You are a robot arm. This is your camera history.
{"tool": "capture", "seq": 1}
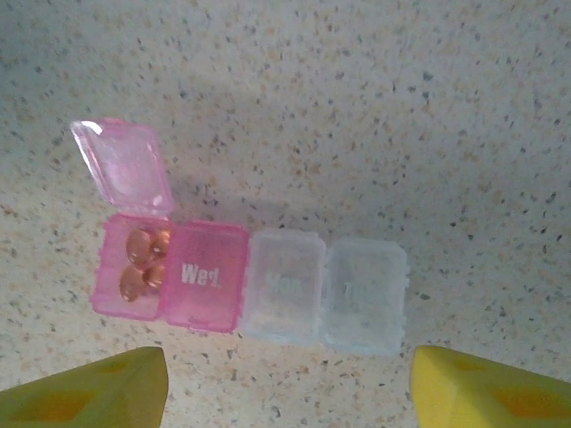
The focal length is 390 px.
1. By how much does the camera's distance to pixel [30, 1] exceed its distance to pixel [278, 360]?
about 3.8cm
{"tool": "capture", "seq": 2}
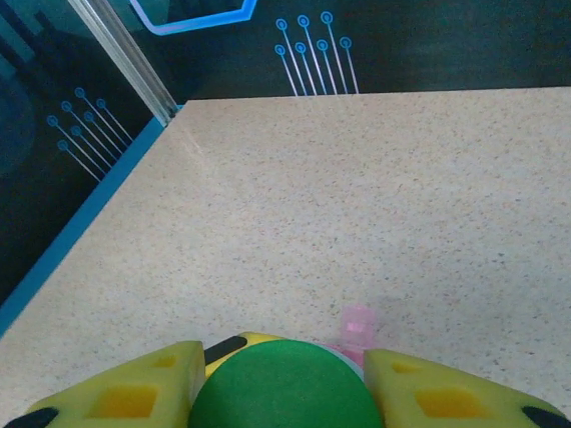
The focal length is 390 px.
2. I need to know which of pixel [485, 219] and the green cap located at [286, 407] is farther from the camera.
pixel [485, 219]
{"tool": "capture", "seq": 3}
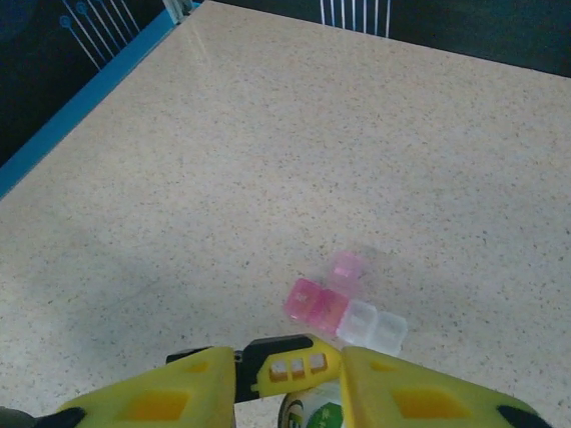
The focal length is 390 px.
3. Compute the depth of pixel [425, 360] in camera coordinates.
about 35.9cm
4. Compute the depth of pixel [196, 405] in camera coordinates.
about 6.4cm
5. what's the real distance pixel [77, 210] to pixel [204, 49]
about 33.8cm
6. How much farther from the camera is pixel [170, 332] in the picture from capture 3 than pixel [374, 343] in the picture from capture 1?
28.3cm
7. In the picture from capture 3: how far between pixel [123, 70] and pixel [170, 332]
about 49.9cm
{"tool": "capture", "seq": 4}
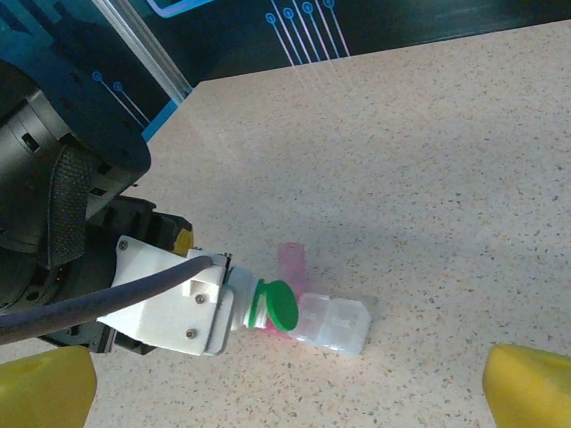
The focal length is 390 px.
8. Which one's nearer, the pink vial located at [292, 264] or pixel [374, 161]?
the pink vial located at [292, 264]
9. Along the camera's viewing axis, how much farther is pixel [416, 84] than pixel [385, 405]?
about 21.3cm
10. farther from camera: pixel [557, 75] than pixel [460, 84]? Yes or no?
no
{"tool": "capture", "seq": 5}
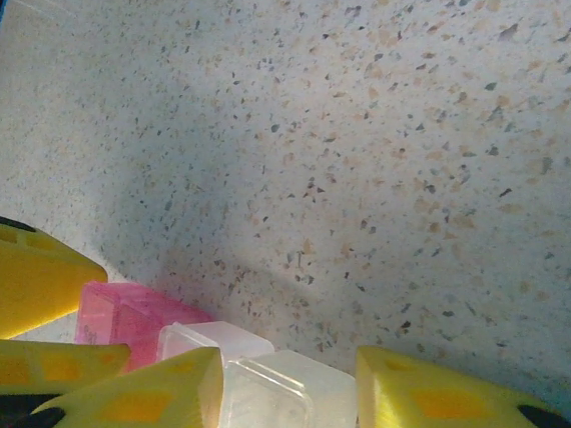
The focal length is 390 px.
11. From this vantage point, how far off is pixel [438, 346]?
about 8.9cm
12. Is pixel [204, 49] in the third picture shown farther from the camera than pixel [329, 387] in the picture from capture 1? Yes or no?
yes
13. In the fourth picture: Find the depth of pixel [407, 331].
about 29.0cm
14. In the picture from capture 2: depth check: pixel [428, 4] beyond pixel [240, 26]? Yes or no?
no
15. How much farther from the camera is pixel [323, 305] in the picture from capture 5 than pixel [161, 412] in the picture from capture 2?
4.9cm
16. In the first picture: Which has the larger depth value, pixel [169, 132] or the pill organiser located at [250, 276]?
pixel [169, 132]
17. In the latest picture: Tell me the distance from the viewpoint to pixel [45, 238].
about 16.2cm
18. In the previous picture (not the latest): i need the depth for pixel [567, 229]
about 28.3cm
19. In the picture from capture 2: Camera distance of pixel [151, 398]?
about 6.9cm
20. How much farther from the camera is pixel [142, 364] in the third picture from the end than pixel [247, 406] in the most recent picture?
30.9cm
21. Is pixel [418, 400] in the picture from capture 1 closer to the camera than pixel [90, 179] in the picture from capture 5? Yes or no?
yes
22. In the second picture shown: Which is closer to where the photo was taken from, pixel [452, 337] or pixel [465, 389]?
pixel [465, 389]
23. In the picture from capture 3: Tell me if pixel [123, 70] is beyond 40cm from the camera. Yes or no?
yes
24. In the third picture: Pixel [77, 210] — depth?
about 53.3cm
